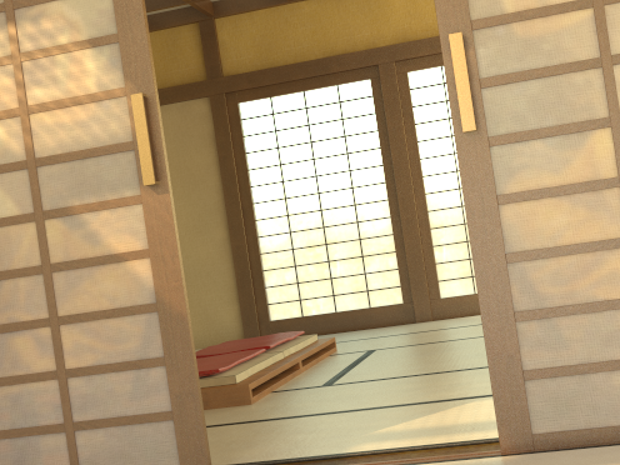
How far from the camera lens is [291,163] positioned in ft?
31.8

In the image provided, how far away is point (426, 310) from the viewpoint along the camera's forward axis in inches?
371

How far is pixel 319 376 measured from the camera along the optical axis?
628 centimetres

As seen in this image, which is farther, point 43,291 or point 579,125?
point 43,291

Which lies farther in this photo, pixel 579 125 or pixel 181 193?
pixel 181 193

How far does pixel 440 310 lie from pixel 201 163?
2470 millimetres

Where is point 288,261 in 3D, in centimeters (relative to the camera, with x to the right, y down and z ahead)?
(-19, 26, 973)

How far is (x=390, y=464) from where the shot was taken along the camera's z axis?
3.47 metres

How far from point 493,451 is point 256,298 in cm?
640

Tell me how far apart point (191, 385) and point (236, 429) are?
1.12 metres

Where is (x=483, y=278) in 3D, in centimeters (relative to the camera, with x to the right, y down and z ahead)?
(53, 14, 342)

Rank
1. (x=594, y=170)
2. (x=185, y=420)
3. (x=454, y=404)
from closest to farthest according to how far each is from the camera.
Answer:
1. (x=594, y=170)
2. (x=185, y=420)
3. (x=454, y=404)

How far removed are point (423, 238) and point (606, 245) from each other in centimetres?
612

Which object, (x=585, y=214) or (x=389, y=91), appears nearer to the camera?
(x=585, y=214)

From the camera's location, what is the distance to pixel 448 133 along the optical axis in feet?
31.0

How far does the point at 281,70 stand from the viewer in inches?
380

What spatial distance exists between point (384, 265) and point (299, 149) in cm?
126

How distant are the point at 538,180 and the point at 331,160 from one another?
20.6 ft

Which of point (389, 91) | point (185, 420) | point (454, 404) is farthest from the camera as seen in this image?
point (389, 91)

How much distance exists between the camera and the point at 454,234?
944 cm

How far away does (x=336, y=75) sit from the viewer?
961 centimetres

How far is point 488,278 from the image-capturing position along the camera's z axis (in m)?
3.42

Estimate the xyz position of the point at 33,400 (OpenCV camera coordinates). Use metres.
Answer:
(-0.94, 0.57, 3.73)
